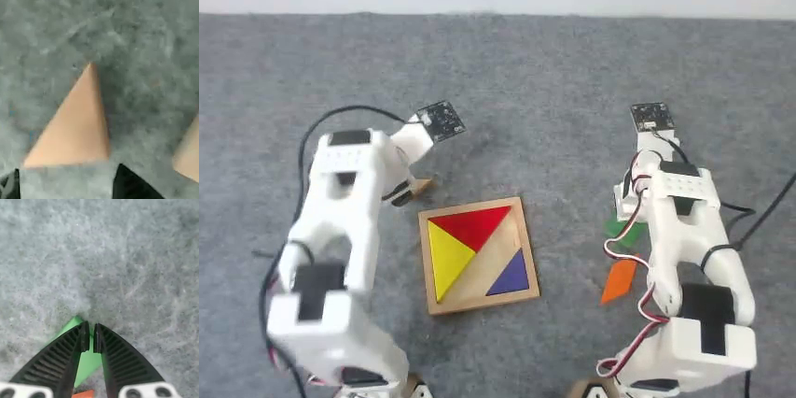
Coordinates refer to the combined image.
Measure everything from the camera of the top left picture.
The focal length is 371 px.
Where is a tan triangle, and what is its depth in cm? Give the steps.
Location: (73, 130)
Opposite edges: (55, 113), (109, 149)
Size in the image = √((109 − 55)² + (149 − 113)²) = 65 px
Physical size ≈ 2.6 cm
Distance from the camera = focal length × physical size ÷ size in the image = 371 × 2.6 ÷ 65 = 14.8 cm
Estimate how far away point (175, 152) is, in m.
0.14
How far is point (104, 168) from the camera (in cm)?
15.6
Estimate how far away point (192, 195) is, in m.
0.15
